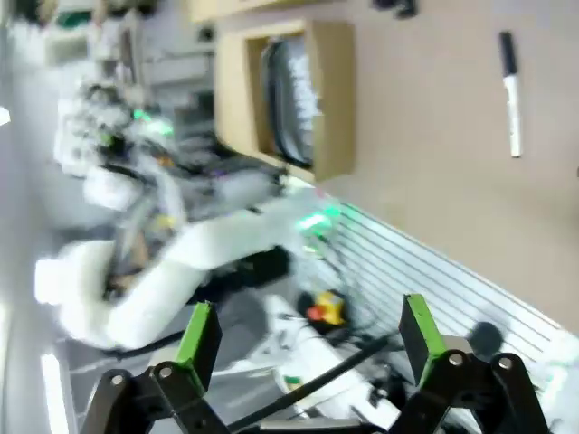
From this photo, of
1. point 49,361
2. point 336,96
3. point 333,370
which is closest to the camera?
point 336,96

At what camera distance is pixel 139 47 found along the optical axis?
204.9 cm

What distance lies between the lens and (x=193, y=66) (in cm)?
272.1

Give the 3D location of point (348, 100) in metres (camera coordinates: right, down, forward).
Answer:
(0.089, -0.187, 0.474)

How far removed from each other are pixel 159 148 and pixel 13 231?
2040 mm

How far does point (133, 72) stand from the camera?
2.130 meters

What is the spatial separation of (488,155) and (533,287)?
16.8cm

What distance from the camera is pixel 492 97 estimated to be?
297 mm

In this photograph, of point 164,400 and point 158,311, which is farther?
point 158,311

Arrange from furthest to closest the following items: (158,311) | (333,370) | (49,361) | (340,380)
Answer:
(49,361) → (340,380) → (158,311) → (333,370)

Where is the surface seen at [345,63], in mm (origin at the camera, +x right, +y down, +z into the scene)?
(81, -235, 442)

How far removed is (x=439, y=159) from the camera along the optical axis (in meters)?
0.391

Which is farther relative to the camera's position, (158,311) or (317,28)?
(158,311)

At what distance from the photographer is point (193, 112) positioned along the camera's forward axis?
2.301m

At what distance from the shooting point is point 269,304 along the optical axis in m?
1.187

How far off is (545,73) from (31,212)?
15.715 feet

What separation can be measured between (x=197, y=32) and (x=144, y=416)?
3625 millimetres

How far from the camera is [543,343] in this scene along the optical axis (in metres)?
0.418

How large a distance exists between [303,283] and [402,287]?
0.470 m

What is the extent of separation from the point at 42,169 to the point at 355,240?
17.392 feet

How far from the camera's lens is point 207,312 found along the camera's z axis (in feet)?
0.425

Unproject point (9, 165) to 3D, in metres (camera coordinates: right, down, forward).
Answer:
(-3.340, -0.682, 2.846)

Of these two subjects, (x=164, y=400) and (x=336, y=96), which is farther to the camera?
(x=336, y=96)
